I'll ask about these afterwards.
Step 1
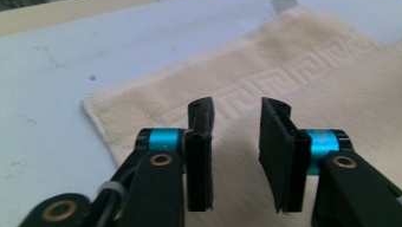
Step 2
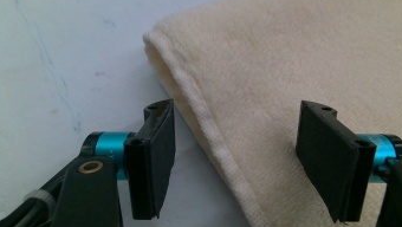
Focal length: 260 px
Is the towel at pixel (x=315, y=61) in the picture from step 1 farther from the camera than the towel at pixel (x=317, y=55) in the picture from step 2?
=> yes
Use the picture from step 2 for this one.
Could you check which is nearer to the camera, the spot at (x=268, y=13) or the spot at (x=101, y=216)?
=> the spot at (x=101, y=216)
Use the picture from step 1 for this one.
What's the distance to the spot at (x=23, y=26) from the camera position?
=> 26.9 centimetres
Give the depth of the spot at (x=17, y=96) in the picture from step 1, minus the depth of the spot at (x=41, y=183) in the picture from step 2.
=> 11.1 centimetres
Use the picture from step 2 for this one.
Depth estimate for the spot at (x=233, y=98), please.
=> 9.4 centimetres
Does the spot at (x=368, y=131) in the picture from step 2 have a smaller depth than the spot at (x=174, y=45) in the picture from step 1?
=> yes
